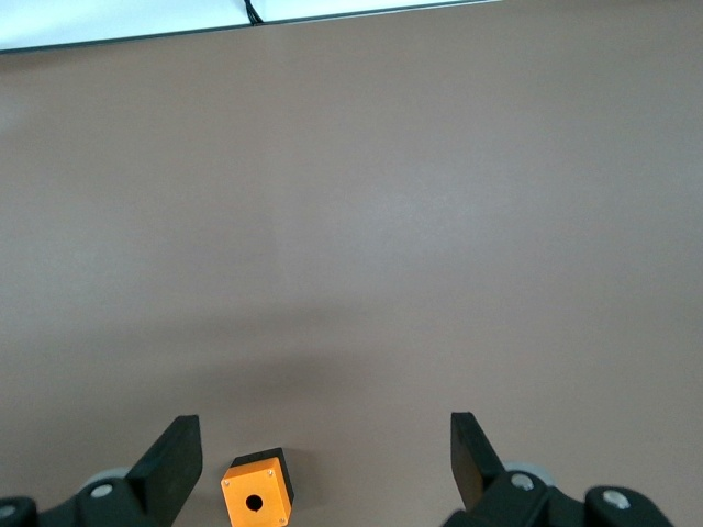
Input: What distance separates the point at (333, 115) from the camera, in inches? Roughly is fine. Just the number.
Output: 23
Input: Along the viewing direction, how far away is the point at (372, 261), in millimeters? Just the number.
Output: 600
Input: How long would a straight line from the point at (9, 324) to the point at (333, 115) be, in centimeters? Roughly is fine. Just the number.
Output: 55
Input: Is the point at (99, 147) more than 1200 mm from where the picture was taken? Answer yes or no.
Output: No.
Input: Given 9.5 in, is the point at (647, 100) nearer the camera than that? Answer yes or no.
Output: No.
